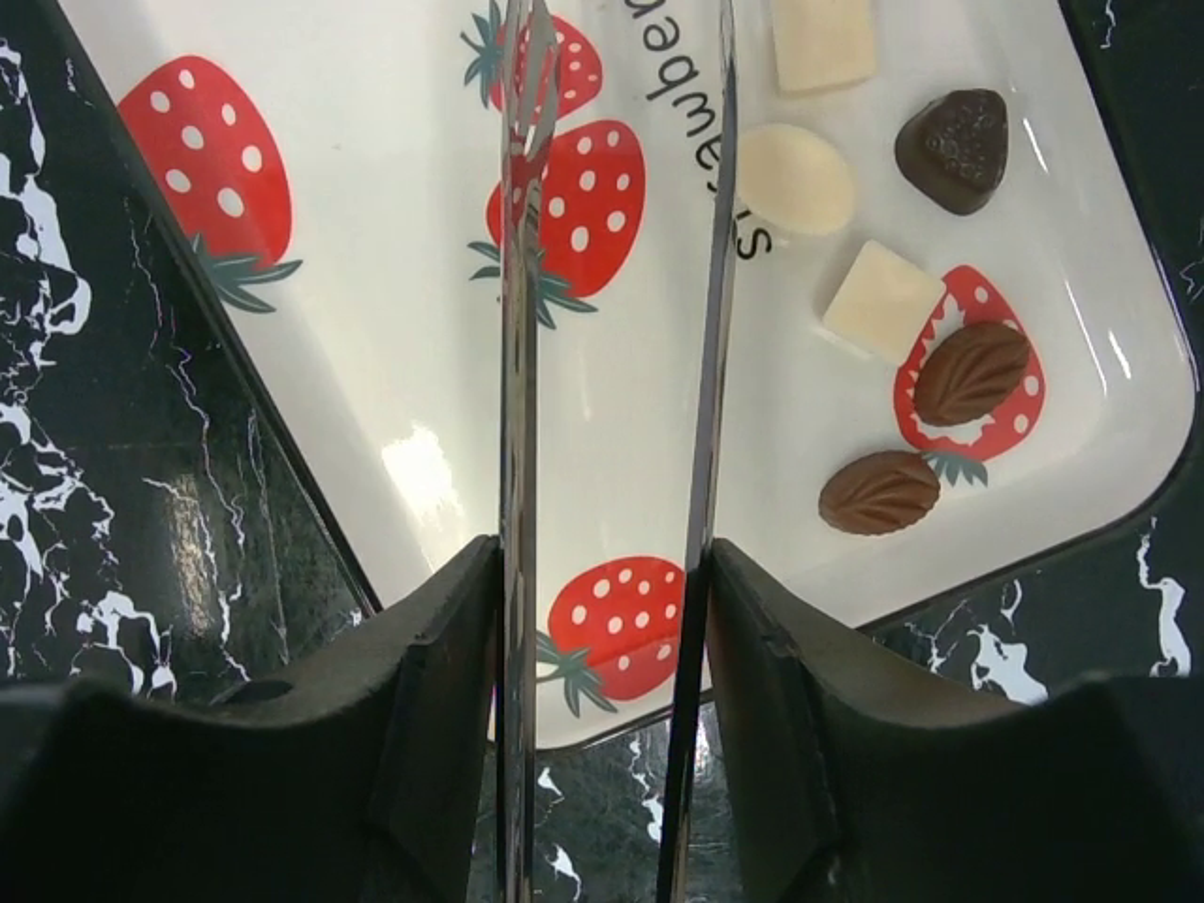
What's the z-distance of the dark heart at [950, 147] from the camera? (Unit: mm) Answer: Around 208 mm.
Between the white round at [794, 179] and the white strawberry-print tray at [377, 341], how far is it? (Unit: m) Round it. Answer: Around 0.14 m.
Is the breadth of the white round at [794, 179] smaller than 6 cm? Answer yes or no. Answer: Yes.
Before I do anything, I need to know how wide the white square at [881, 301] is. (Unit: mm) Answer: Around 26 mm.
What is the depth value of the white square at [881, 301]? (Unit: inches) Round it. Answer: Around 8 in.
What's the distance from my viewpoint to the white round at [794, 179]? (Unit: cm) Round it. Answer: Around 22 cm.
